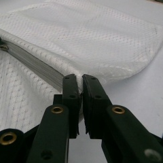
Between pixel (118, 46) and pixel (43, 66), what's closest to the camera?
Pixel (43, 66)
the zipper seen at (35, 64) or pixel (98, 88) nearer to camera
Pixel (98, 88)
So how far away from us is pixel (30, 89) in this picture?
~154 mm
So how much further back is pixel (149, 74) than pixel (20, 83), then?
~57 mm
